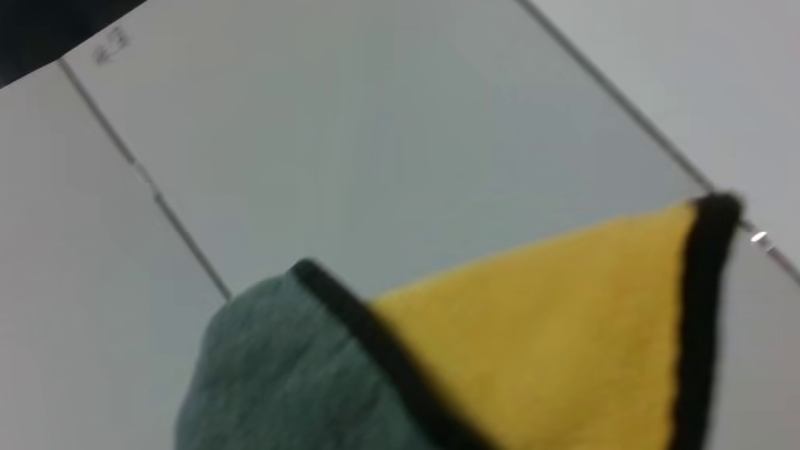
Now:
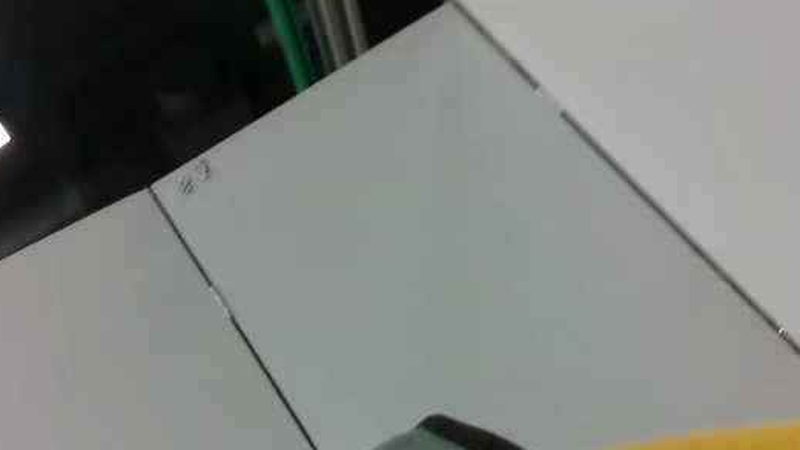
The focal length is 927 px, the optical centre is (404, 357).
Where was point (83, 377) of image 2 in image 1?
[1, 264]
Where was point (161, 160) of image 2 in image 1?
[87, 35]
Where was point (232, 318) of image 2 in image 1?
[157, 197]
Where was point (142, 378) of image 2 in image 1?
[63, 265]
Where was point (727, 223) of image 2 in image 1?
[672, 88]
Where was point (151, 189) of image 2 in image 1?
[62, 62]
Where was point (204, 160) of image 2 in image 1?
[119, 27]
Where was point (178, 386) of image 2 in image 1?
[103, 272]
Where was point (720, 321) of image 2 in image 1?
[664, 193]
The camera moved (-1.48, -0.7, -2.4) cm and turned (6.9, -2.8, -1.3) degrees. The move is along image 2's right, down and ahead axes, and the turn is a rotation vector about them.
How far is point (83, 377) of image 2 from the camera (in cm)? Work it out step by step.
In image 1: (1, 264)
Lens distortion: small
With the camera's turn undone = (1, 264) rotated by (-6.9, 2.8, 1.3) degrees = (57, 368)
Parallax in x = 57 - 83 = -26 px
Pixels from centre = 57 - 404 = -347 px
Depth = (focal length * move right - pixels from centre * move ahead) / parallax = (927 * (-1.48) - (-347) * (-2.4)) / (-26) = (-1371.96 - 832.8) / (-26) = -2204.76 / (-26) = 84.8 cm
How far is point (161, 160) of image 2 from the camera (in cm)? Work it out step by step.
In image 1: (87, 35)
Lens distortion: small
With the camera's turn undone = (87, 35) rotated by (-6.9, 2.8, 1.3) degrees = (152, 153)
Parallax in x = 152 - 161 = -9 px, too small to triangulate
Depth by eye: about 237.2 cm
